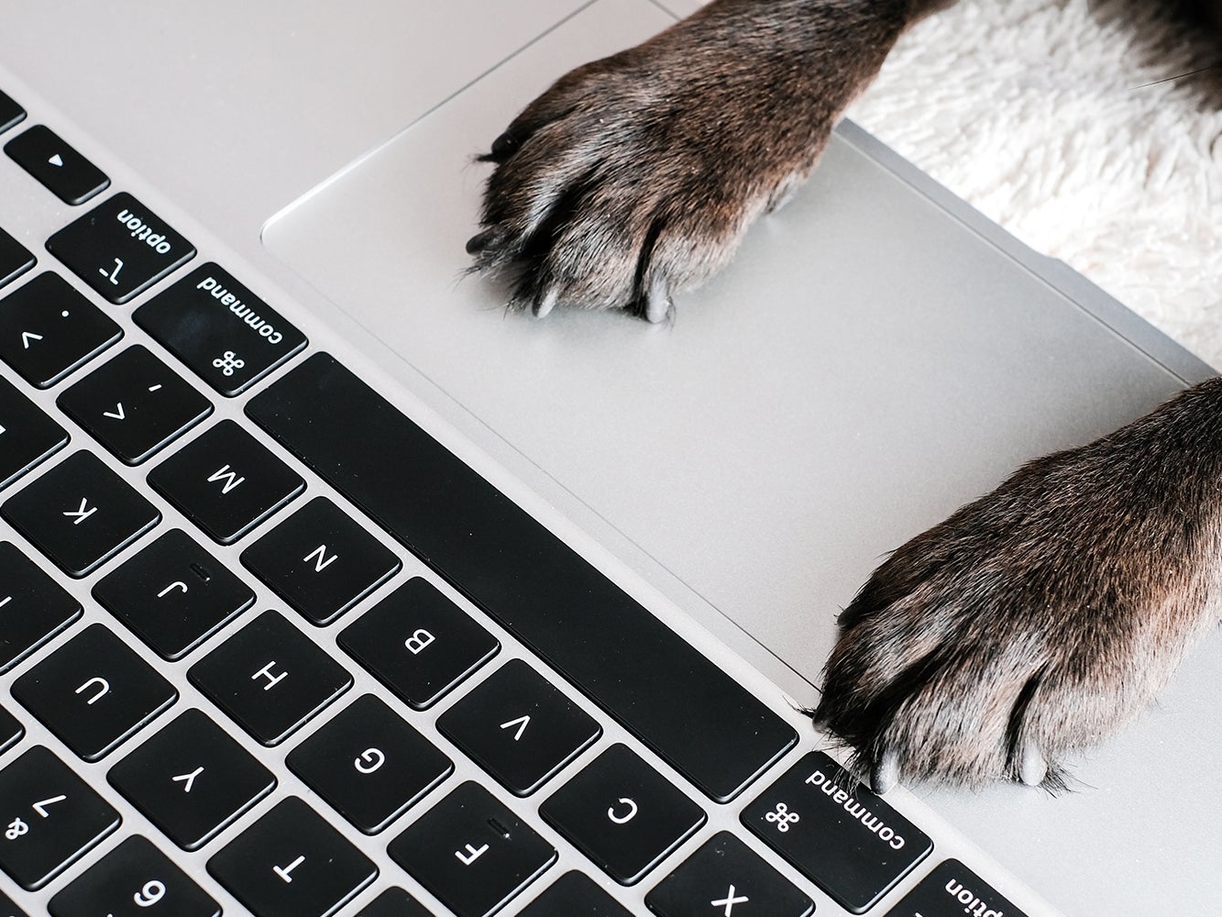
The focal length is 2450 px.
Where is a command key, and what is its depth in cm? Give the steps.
Location: (219, 328)
Edges: (148, 301), (289, 356)
Apparent span = sqrt((289 - 148)^2 + (356 - 301)^2) = 151 px
Physical span ≈ 2.3 cm
Distance = focal length * physical span / apparent span = 2450 * 2.3 / 151 = 37.3 cm
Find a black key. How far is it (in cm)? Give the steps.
Location: (523, 578)
Edges: (278, 380), (762, 768)
Apparent span = sqrt((762 - 278)^2 + (768 - 380)^2) = 620 px
Physical span ≈ 9.1 cm
Distance = focal length * physical span / apparent span = 2450 * 9.1 / 620 = 36.0 cm
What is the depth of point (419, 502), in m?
0.364
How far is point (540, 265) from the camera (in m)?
0.402
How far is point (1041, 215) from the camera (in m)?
0.443
